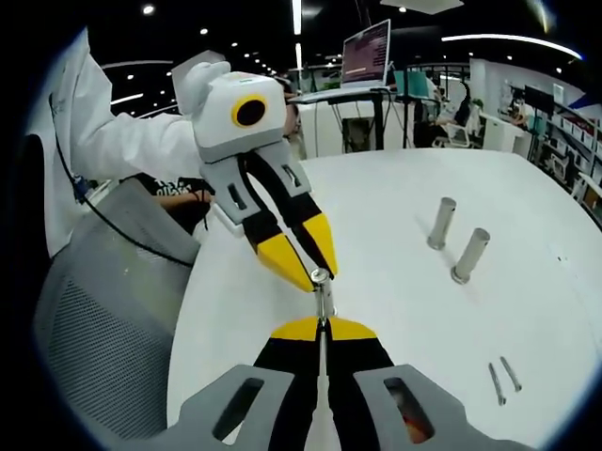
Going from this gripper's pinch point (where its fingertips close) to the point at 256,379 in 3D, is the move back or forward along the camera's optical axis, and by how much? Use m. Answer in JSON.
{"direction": "back", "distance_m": 0.076}

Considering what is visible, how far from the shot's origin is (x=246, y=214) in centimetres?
13.6

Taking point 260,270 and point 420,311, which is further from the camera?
point 260,270

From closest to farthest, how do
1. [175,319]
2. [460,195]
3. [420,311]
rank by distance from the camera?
[420,311] → [175,319] → [460,195]

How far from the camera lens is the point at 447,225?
195 millimetres

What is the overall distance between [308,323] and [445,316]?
0.479ft

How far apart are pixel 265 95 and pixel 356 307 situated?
196 millimetres

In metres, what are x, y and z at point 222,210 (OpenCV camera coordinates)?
(-0.067, -0.014, 0.135)

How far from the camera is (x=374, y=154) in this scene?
48.2 cm

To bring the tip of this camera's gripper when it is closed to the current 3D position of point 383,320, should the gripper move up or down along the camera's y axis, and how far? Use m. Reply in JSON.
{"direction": "down", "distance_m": 0.023}

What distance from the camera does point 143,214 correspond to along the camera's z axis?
207 mm

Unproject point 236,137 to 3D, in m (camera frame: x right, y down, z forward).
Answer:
(-0.058, -0.070, 0.131)

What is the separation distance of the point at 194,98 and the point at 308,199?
124 mm

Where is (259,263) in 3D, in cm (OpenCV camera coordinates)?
(-6.9, 4.3, 24.2)

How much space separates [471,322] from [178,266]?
1.228 feet

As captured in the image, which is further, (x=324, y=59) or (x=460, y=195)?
(x=324, y=59)

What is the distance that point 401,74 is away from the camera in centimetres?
122.1

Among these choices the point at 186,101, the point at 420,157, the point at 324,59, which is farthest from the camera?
the point at 324,59

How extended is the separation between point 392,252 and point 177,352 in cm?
27.8

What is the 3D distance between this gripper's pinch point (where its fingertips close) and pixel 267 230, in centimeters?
7.2

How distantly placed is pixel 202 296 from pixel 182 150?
0.175m

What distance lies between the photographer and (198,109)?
10.9 centimetres

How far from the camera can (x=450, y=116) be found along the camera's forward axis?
1.600 metres

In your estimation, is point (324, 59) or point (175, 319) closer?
point (175, 319)

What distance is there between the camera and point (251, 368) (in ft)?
0.179

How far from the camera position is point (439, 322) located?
0.148 meters

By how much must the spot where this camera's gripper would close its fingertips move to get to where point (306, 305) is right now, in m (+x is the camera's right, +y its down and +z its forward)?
(-0.012, 0.014, 0.064)
